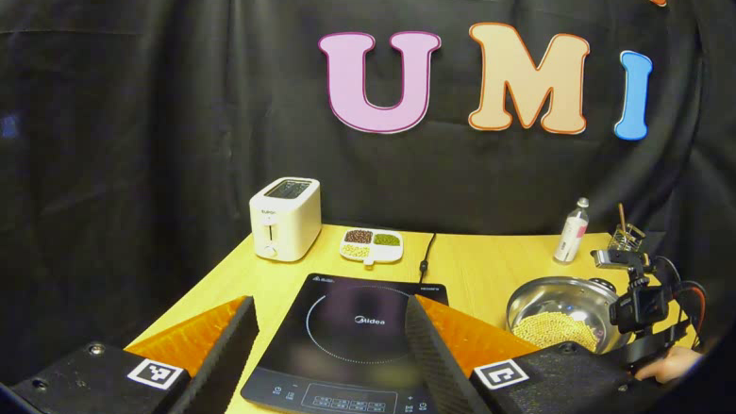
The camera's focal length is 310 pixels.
- Give me the range from the camera to the induction cooktop near (347, 351). Measure in m. Tell me briefly.
- About 0.386 metres from the camera.
- Along the viewing direction, how far away is point (224, 309)? Measure in m. Tell me briefly.
- Point (224, 309) sits about 0.123 metres away.
- How far do you reckon the induction cooktop near (347, 351) is from point (239, 57)? Measure in m. Tell me briefly.
- Around 0.832 metres.
- What's the straight distance from point (487, 342) over to point (562, 141)? Measure in m. Tell me briefly.
- Somewhere around 0.765 metres.
- Which sits in front relative to the camera, point (487, 342) or point (274, 39)? Tell me briefly.
- Should be point (487, 342).
